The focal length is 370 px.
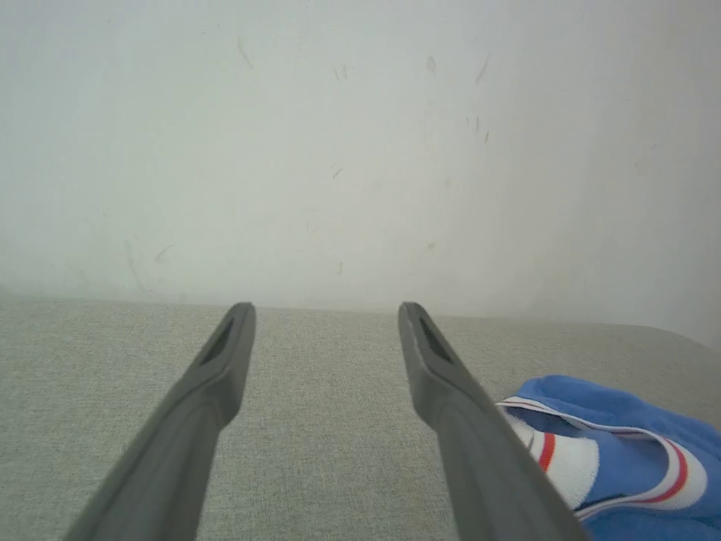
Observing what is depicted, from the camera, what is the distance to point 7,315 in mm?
276

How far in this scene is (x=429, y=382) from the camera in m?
0.079

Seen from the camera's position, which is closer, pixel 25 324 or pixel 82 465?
pixel 82 465

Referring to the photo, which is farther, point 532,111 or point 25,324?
point 532,111

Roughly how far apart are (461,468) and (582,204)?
59.1cm

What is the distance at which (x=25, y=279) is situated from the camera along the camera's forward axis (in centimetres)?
41.5

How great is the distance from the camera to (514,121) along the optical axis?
46.9 centimetres

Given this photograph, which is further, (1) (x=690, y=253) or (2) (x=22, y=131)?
(1) (x=690, y=253)

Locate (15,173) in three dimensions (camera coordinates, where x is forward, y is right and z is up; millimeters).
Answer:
(362, -366, 104)

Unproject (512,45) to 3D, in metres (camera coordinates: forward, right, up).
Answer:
(0.425, 0.171, 0.254)

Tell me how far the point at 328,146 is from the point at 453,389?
397 millimetres

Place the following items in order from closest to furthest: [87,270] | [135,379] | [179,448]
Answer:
1. [179,448]
2. [135,379]
3. [87,270]

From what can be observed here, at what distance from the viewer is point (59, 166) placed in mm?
371

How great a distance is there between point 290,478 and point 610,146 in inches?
22.68

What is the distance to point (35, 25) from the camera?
1.028 feet

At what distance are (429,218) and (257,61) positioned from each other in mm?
276

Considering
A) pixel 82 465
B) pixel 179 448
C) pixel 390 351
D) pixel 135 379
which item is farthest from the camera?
pixel 390 351

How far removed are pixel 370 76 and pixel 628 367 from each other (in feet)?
1.382

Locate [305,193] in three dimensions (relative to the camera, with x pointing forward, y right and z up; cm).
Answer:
(44.9, -6.7, 9.3)

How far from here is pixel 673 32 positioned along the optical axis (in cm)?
46.1

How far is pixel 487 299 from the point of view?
1.960ft

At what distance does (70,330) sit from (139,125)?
222 millimetres

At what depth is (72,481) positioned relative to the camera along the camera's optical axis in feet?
0.543
